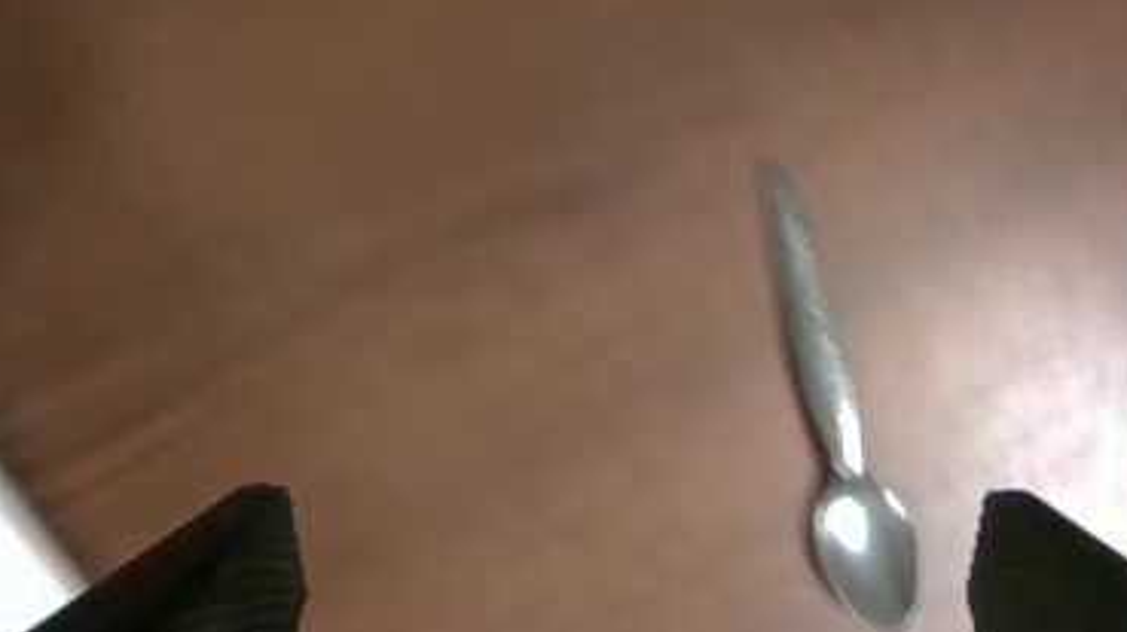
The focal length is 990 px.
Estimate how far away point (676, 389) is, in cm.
27.3
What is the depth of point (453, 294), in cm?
26.5
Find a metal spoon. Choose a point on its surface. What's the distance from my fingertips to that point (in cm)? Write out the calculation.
Where the fingertips would meet: at (621, 537), depth ~ 9.5 cm
Metal spoon: at (865, 538), depth ~ 27.9 cm
Forward = object depth - fingertip depth = 27.9 - 9.5 = 18.4 cm
Right of the fingertips ~ 6.9 cm
Down from the fingertips ~ 6.8 cm
Straight-line distance = sqrt(forward**2 + right**2 + down**2) = sqrt(18.4**2 + 6.9**2 + 6.8**2) = 20.8 cm
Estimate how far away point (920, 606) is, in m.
0.28
